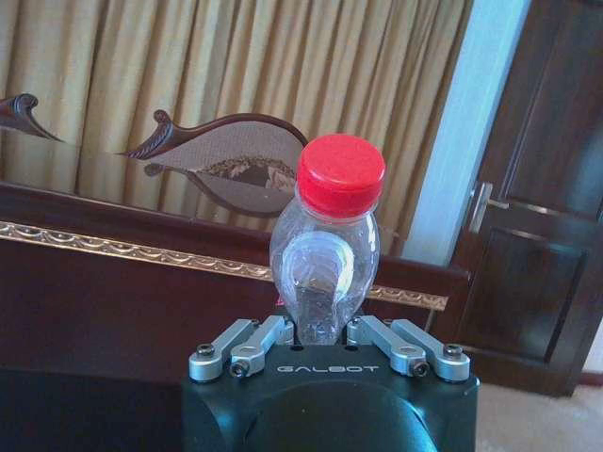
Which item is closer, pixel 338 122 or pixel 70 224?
pixel 70 224

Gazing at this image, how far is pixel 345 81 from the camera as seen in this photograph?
2.444 metres

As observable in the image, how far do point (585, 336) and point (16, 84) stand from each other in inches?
133.00

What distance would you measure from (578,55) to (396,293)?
6.487ft

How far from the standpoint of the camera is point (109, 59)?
212.6 cm

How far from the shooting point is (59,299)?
282 millimetres

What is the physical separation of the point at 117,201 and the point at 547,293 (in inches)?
84.41

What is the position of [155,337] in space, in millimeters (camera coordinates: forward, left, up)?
(308, 118, -92)

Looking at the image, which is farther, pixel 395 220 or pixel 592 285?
pixel 395 220

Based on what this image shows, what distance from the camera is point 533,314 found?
187.7 cm

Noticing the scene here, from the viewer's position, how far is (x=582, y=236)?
1809 mm

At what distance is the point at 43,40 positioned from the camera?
6.652 feet

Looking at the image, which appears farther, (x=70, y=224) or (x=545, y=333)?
(x=545, y=333)

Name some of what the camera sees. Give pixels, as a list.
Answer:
- clear plastic bottle [326, 253]

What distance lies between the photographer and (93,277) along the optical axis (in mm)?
282

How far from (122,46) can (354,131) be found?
151.4 cm

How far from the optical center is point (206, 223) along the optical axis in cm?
29.4

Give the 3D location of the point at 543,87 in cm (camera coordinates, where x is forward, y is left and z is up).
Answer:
(168.9, -113.8, 65.5)
